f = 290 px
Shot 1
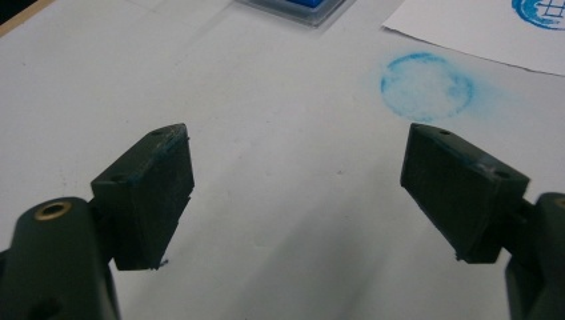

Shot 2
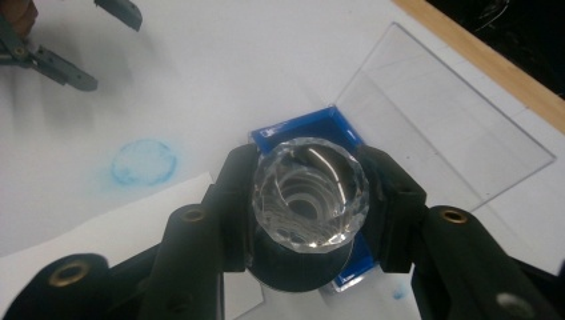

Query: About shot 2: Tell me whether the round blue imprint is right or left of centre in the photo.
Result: left
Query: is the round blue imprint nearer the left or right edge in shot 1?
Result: right
